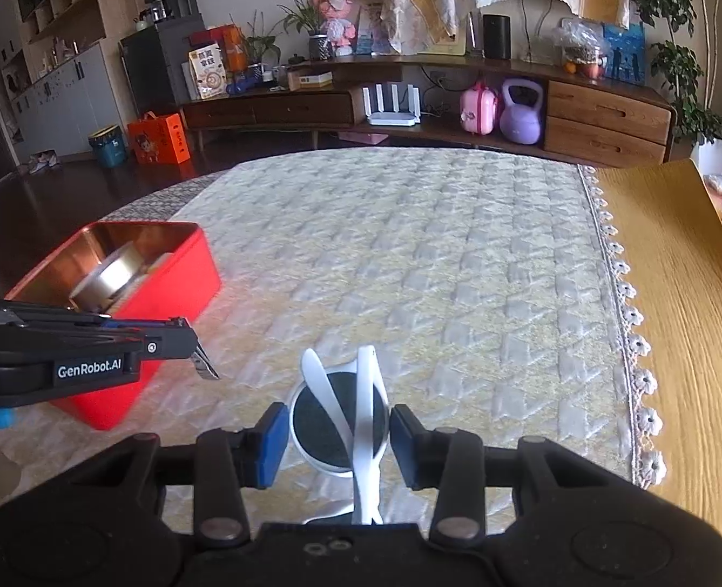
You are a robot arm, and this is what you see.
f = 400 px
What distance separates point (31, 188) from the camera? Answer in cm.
270.9 cm
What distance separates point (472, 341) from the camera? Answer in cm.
27.8 cm
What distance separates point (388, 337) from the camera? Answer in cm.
28.9 cm
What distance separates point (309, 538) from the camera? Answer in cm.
5.2 cm
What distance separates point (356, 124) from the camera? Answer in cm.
175.6 cm
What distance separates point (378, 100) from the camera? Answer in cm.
175.0 cm
